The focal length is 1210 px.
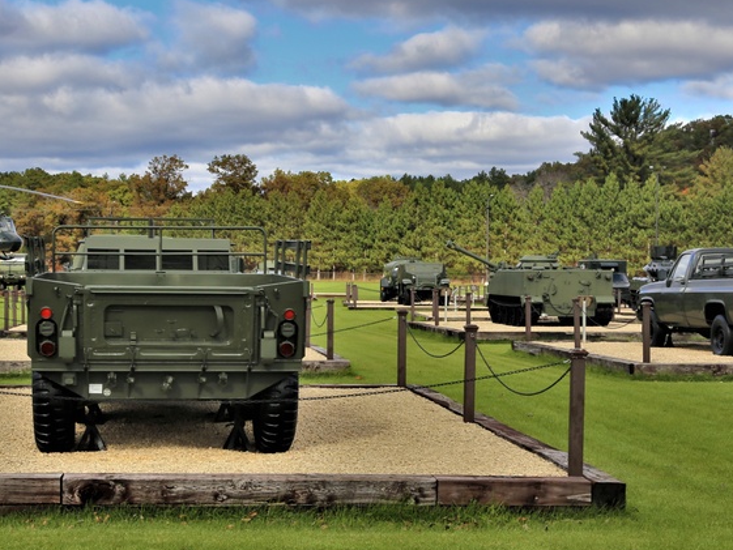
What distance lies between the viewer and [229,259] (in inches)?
476

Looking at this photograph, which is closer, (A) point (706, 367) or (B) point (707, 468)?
(B) point (707, 468)

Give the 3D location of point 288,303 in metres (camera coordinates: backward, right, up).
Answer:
(-9.88, -0.64, -0.24)

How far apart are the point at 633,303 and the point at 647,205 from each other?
3602cm

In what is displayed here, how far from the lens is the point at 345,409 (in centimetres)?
1333

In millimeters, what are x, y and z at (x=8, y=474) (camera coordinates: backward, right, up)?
(-8256, -2488, -1389)

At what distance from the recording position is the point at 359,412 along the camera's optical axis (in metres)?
13.0

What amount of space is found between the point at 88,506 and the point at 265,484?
1.23 m

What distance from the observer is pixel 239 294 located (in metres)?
9.72

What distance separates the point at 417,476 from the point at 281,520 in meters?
1.03

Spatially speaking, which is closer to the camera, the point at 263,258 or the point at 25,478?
the point at 25,478

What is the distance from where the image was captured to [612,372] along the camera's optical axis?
18.7 meters

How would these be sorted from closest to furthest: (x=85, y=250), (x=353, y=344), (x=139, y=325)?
(x=139, y=325)
(x=85, y=250)
(x=353, y=344)

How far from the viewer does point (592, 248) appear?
74.6 m

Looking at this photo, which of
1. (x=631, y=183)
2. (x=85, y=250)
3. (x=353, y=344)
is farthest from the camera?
(x=631, y=183)

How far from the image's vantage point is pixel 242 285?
997 cm

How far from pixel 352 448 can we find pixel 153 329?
2080mm

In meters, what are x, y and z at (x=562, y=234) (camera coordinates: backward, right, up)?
(-76.04, 12.17, 2.50)

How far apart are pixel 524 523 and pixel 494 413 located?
551 centimetres

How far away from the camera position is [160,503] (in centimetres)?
829

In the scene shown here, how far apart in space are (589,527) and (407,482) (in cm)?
128

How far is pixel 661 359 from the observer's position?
1978 centimetres

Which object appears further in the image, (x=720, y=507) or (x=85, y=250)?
(x=85, y=250)
